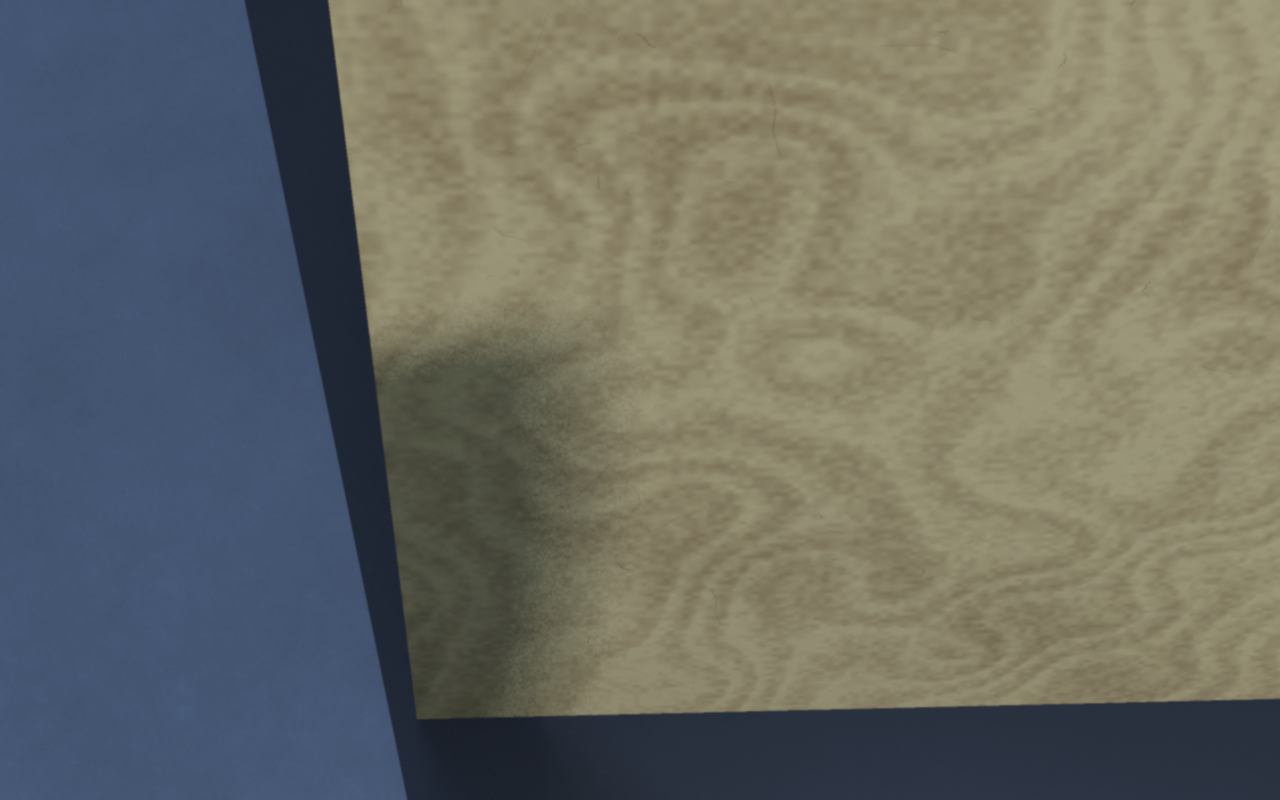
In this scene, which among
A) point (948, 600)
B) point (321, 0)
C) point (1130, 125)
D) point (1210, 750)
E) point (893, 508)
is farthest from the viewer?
point (321, 0)

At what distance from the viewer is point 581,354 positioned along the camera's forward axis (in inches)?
11.89

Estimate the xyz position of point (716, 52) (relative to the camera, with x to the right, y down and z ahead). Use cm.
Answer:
(0.8, -3.8, 25.3)

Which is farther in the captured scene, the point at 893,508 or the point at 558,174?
the point at 893,508

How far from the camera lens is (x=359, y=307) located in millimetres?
438

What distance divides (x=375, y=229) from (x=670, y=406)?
0.179ft

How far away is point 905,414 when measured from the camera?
12.50 inches

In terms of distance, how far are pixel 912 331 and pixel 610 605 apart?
3.28 inches

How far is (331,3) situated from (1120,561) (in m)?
0.167

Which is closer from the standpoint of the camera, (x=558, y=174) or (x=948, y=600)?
(x=558, y=174)

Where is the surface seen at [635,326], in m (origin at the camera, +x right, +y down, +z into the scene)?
(-0.001, -0.009, 0.297)

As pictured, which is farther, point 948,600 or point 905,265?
point 948,600

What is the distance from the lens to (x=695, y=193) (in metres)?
0.274

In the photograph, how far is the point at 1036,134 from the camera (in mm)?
267

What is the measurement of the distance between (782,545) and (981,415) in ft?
0.141

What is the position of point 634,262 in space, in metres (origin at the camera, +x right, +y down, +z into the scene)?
(-0.001, -0.017, 0.285)

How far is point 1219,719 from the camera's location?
1.305ft

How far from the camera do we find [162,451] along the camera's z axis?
421mm

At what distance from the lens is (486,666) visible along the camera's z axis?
378 mm

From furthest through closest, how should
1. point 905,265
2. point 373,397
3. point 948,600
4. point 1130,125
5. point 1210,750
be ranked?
point 373,397 > point 1210,750 > point 948,600 > point 905,265 > point 1130,125

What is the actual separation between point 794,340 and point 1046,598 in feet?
0.284

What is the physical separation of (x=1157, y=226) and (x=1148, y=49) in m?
0.033

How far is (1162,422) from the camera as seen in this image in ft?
1.056
